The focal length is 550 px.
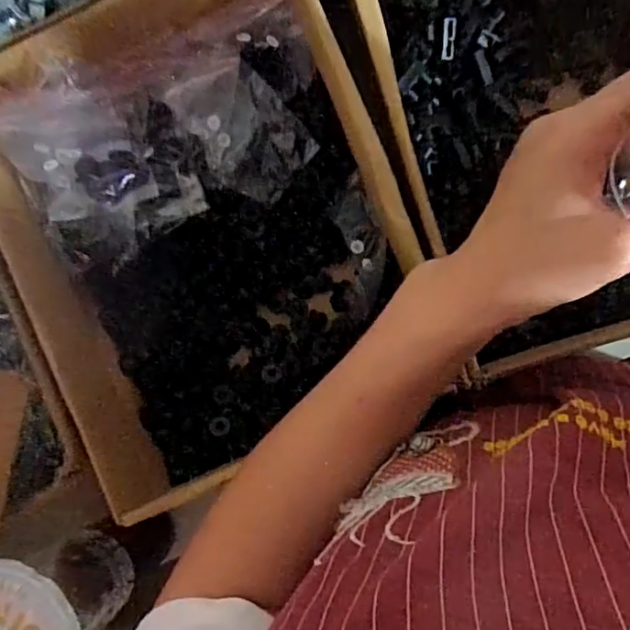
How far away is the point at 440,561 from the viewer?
0.185 m

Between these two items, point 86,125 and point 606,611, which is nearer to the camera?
point 606,611

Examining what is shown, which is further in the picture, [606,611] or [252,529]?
[252,529]

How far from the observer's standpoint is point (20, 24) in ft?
1.320

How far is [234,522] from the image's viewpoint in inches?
12.00

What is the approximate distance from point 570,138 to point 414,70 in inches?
8.78

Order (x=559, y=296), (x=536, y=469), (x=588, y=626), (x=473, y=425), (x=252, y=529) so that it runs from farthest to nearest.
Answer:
(x=252, y=529) > (x=473, y=425) > (x=559, y=296) > (x=536, y=469) > (x=588, y=626)

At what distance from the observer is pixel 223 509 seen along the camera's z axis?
1.021 feet

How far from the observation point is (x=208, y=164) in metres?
0.448

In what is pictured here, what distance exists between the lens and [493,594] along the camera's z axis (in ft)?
0.581

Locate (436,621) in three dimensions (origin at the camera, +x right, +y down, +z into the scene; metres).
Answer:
(0.039, 0.099, 0.169)

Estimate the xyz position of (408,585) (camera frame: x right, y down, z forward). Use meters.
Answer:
(0.032, 0.092, 0.179)

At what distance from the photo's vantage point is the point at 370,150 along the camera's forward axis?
1.143 feet

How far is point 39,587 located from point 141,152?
0.297 m

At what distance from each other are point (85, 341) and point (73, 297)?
34 millimetres

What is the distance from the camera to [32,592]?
1.032ft

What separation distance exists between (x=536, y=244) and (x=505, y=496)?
0.354 ft

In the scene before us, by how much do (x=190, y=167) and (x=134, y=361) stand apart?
156 millimetres

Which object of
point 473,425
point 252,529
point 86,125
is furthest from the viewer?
point 86,125

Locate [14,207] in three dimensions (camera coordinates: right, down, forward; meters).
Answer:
(-0.207, -0.072, 0.412)

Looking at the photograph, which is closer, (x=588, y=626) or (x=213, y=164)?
(x=588, y=626)

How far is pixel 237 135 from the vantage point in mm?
454

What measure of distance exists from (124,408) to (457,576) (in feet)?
1.023
